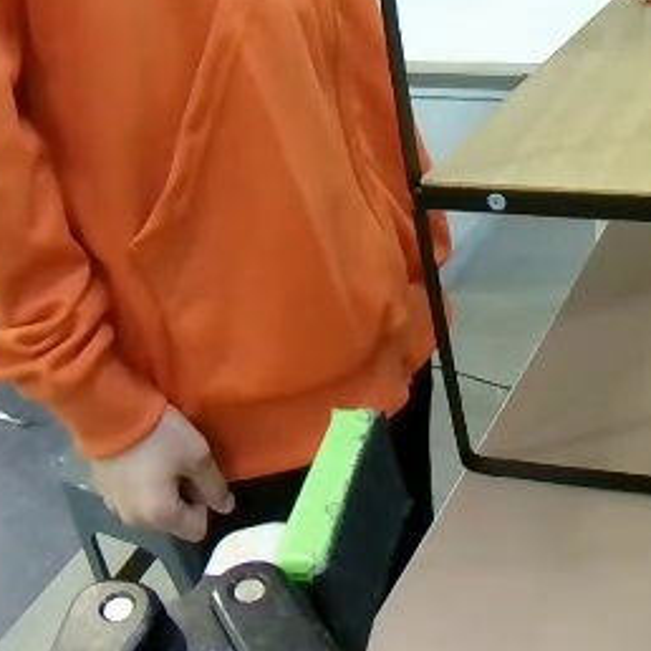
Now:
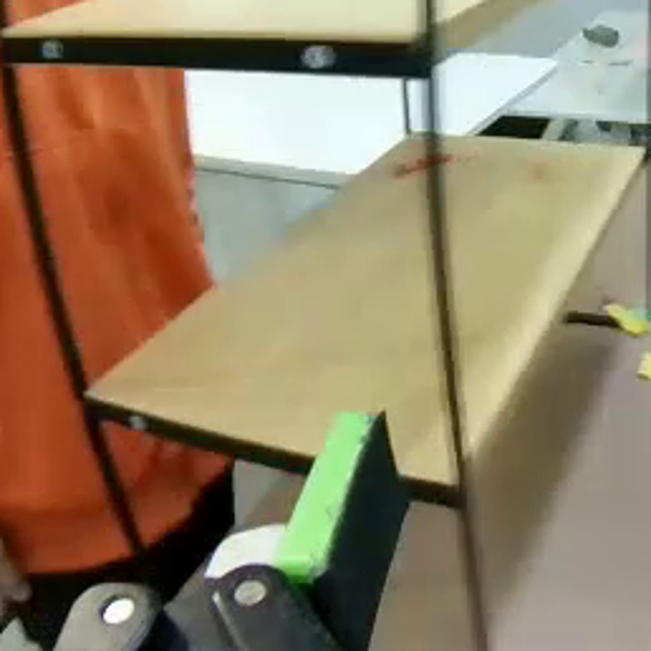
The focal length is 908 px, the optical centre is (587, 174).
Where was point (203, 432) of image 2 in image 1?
[584, 194]
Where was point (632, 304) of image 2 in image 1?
out of view
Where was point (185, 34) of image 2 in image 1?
out of view
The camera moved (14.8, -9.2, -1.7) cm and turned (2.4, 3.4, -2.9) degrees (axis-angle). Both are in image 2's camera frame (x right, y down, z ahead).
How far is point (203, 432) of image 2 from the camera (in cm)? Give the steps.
In image 1: (584, 194)
Lens distortion: too large to triangulate
Depth by eye: about 37.4 cm
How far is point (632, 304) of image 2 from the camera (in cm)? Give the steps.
In image 1: out of view, so can't triangulate
Depth by eye: about 79.5 cm
